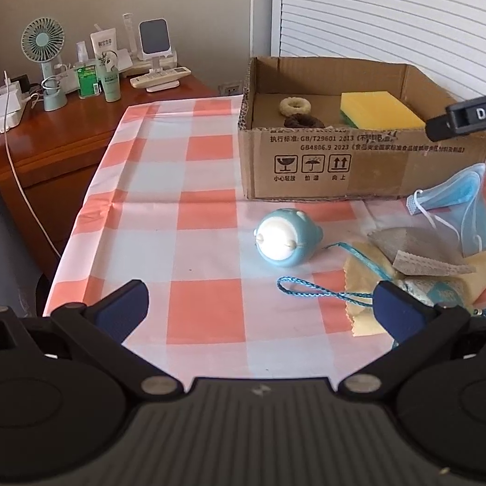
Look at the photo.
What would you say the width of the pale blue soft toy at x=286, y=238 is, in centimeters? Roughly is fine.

4 cm

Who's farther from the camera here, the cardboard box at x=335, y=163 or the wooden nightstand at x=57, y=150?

The wooden nightstand

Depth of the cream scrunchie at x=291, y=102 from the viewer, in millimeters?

456 mm

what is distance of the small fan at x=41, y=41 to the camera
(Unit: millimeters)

575 mm

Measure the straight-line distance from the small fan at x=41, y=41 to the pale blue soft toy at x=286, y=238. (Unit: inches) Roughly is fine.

27 in

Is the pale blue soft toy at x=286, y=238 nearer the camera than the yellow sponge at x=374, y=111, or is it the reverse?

The pale blue soft toy

